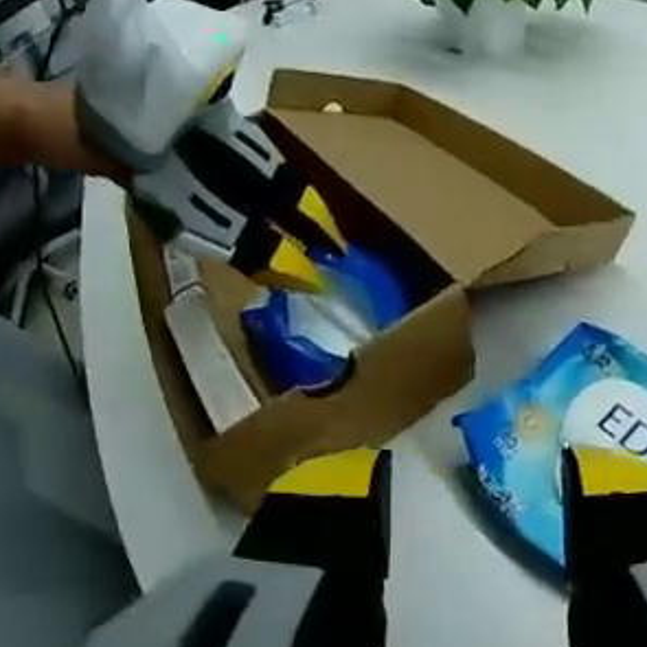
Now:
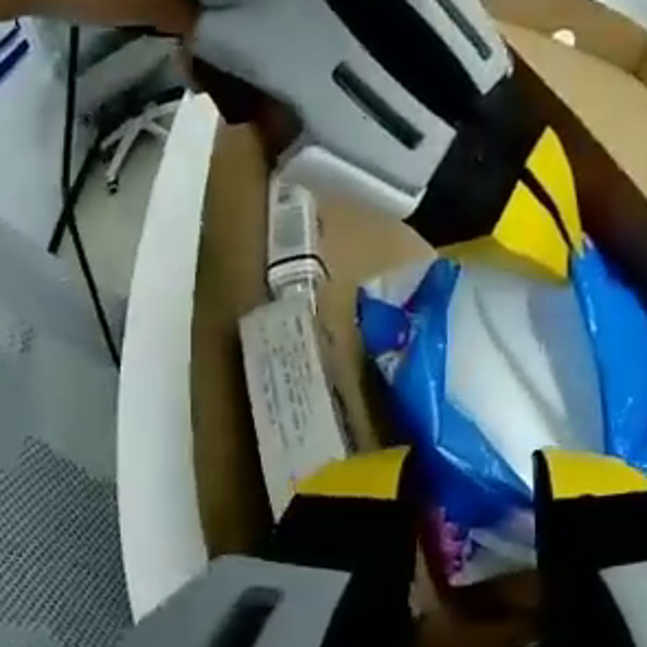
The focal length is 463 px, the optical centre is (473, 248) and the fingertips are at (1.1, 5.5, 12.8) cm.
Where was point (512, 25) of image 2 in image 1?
[292, 111]
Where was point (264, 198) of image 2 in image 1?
[160, 259]
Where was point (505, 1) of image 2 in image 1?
[285, 97]
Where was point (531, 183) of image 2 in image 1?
[294, 226]
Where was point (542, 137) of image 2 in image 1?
[305, 192]
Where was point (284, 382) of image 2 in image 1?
[197, 341]
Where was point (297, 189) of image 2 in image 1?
[178, 253]
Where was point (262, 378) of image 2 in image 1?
[183, 334]
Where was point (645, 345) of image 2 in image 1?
[391, 289]
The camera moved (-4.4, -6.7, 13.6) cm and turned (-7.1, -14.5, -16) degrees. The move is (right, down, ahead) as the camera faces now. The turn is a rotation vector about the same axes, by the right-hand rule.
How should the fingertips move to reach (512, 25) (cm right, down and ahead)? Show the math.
Match in image 1: (292, 111)
Lens distortion: too large to triangulate
Depth: about 27.0 cm
Right of the camera: about 2.5 cm
Down from the camera: about -14.3 cm
Offset = (right, down, depth) - fingertips = (2.5, -14.3, 27.0) - (1.1, 5.5, 12.8) = (1.4, -19.8, 14.2) cm
Would the fingertips close on that exact spot? no
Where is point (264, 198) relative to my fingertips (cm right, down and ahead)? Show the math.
Match in image 1: (160, 259)
Lens distortion: too large to triangulate
Depth: about 24.4 cm
Right of the camera: about -11.9 cm
Down from the camera: about -2.9 cm
Offset = (right, down, depth) - fingertips = (-11.9, -2.9, 24.4) - (1.1, 5.5, 12.8) = (-13.0, -8.4, 11.6) cm
Would the fingertips close on that exact spot? no
